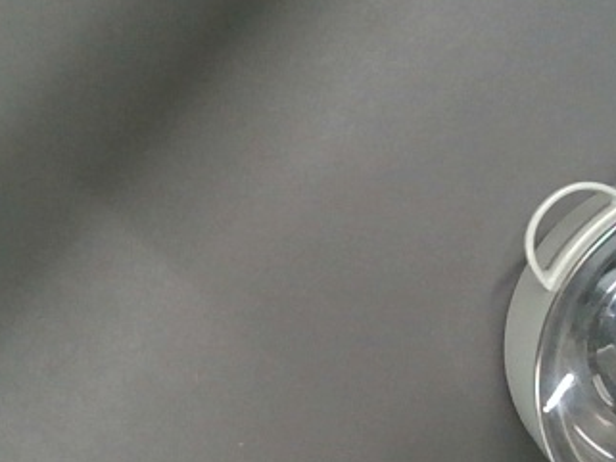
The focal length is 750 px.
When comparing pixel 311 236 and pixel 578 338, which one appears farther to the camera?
pixel 311 236

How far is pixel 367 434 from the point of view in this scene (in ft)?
1.915

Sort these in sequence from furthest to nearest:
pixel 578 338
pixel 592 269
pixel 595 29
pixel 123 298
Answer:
pixel 123 298
pixel 595 29
pixel 578 338
pixel 592 269

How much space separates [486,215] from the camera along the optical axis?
0.567 m

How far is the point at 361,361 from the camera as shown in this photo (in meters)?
0.582

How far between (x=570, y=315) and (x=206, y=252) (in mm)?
282

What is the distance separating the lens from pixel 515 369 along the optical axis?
0.504 m

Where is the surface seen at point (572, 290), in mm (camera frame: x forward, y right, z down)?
(444, 160, 36)

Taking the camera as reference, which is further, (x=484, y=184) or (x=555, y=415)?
(x=484, y=184)

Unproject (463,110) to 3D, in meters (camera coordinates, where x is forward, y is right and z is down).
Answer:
(0.566, 0.116, -0.089)

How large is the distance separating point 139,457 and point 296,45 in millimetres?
354

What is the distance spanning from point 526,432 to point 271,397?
0.206 m

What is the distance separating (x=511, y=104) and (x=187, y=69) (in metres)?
0.246

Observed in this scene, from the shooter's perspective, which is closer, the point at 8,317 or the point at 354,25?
the point at 354,25

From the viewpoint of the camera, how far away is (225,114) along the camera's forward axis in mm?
586

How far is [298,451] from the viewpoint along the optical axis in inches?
23.25

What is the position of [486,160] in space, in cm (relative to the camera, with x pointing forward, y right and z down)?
(56.5, 13.4, -5.2)

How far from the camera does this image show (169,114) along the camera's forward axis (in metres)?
0.592

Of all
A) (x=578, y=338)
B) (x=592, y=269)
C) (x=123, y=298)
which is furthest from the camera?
(x=123, y=298)

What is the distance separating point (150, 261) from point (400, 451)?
252 millimetres

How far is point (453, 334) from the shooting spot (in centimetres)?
57.3

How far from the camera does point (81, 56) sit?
599 millimetres

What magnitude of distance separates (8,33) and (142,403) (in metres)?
0.311
